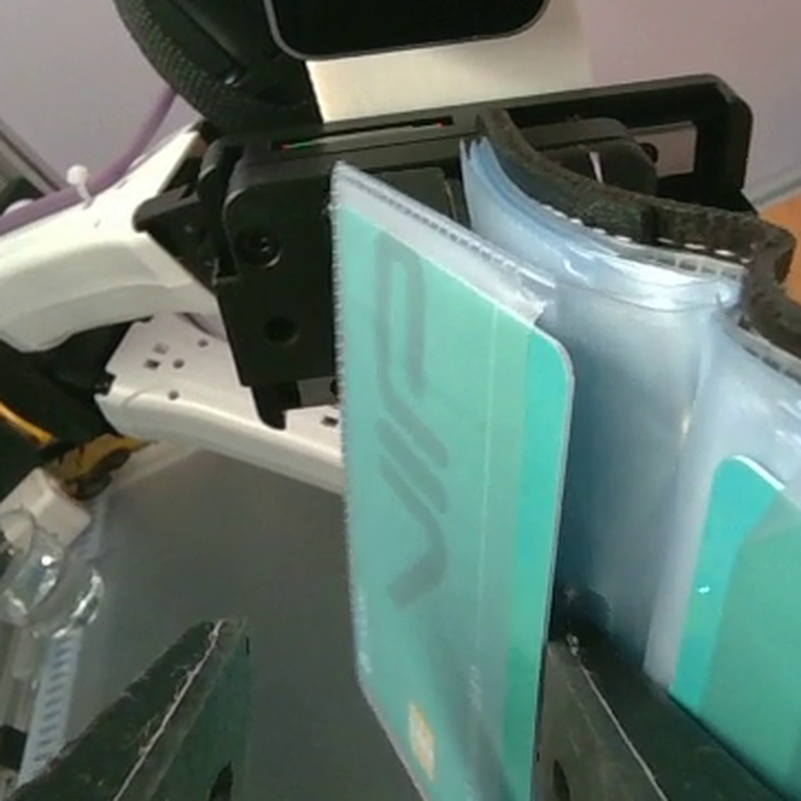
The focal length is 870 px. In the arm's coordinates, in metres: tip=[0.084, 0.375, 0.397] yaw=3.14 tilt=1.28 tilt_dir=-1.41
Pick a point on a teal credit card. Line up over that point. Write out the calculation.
Teal credit card: pixel (454, 388)
Spot straight below the gripper: (453, 715)
Offset right in the image ≈ 0.018 m
Offset up in the image ≈ 0.019 m
Image right, in the arm's axes = (cos(yaw), sin(yaw)) = (cos(3.14), sin(3.14)) = (-1.000, 0.002)
Image up, in the arm's axes = (-sin(yaw), cos(yaw)) = (-0.002, -1.000)
Move = offset right * image right + offset up * image up = 0.018 * (-1.000, 0.002) + 0.019 * (-0.002, -1.000) = (-0.018, -0.019) m
Goal = tip + move = (0.084, 0.375) + (-0.018, -0.019) = (0.066, 0.356) m
Length of the move = sqrt((-0.018)^2 + (-0.019)^2) = 0.026 m
Lined up already (within 0.02 m)? 0.026 >= 0.02, so no
